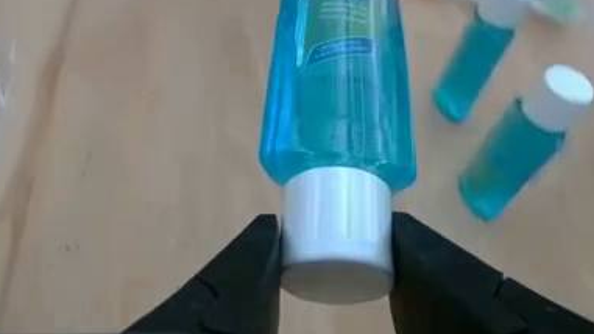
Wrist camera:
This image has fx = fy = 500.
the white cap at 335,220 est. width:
2.0 cm
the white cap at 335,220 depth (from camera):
8.9 cm
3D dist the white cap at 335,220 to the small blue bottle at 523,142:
18.1 cm
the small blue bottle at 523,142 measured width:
2.8 cm
